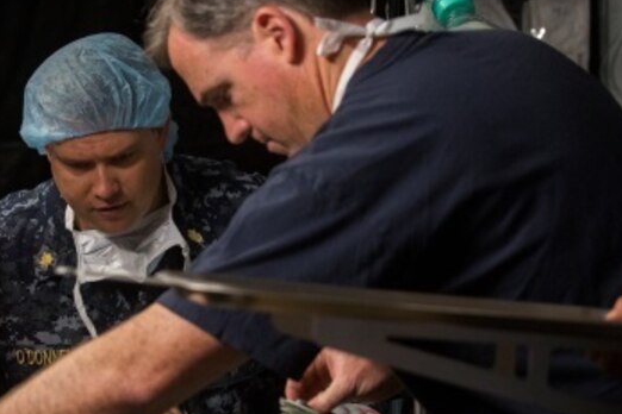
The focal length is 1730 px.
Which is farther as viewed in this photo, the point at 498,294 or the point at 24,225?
the point at 24,225

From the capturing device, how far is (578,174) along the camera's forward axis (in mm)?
2022

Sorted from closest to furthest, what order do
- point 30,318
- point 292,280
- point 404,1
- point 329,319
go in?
1. point 329,319
2. point 292,280
3. point 30,318
4. point 404,1

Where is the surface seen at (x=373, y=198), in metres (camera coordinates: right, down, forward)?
(0.07, -0.01, 1.95)

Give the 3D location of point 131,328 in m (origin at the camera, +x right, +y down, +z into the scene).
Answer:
(-0.21, 0.14, 1.97)

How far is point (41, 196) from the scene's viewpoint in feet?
10.4

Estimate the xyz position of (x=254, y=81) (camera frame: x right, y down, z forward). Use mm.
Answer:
(-75, -167, 2296)

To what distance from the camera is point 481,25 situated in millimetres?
2325

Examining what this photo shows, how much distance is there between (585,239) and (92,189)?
4.10 ft

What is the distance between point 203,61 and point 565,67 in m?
0.49

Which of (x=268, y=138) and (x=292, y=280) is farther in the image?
(x=268, y=138)

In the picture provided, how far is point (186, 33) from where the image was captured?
2355 mm

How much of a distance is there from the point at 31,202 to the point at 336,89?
1.08 meters

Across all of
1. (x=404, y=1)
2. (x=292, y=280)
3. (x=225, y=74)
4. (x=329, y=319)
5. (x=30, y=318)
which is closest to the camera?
(x=329, y=319)

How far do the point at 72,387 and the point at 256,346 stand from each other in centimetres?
22

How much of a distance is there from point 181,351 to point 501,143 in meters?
0.44

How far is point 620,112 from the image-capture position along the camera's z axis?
7.19ft

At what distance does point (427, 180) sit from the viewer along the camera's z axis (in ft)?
6.45

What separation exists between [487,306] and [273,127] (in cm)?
81

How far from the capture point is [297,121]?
2.31 meters

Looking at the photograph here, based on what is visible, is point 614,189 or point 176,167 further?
point 176,167

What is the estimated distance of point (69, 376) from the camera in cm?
198

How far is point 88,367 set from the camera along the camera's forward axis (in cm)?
197
